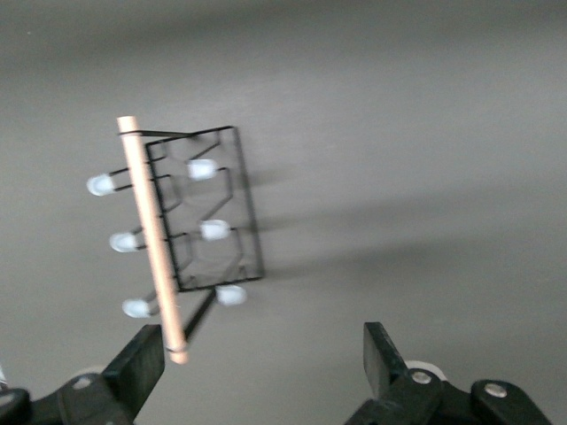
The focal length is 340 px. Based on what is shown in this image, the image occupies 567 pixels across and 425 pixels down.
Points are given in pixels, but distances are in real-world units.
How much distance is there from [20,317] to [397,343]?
0.604 meters

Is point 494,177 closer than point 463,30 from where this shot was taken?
No

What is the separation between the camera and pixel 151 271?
20.68 inches

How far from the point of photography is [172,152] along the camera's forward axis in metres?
0.491

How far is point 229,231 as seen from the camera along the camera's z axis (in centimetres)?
50.5

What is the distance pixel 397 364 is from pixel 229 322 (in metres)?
0.450

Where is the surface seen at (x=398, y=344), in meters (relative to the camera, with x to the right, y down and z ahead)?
(0.170, 0.195, 0.519)

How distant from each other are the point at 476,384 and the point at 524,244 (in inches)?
18.49

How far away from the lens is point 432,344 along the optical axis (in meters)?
0.515

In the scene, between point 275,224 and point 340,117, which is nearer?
point 340,117

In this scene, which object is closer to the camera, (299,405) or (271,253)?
(271,253)

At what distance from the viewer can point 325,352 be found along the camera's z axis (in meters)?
0.530

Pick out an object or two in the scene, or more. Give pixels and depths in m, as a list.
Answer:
- rod [151, 230]: 0.328 m
- holder [252, 232]: 0.503 m

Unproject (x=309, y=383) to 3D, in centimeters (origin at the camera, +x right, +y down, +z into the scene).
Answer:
(3.7, 26.6, 54.1)

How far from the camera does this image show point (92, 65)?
1.562 feet

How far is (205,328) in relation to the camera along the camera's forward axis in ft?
1.760

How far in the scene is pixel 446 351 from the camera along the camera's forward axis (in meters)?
0.516

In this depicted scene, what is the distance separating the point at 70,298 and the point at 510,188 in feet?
2.226
